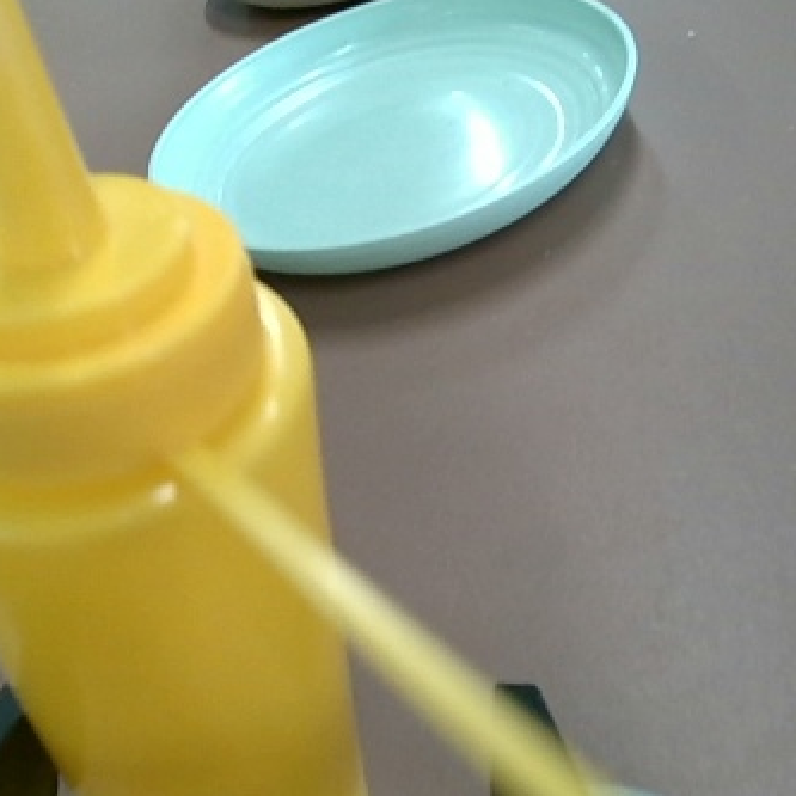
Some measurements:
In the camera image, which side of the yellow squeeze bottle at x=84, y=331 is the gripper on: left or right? right
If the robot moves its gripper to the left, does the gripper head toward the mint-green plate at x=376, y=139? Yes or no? no
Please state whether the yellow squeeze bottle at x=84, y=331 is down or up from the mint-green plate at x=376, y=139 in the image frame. down
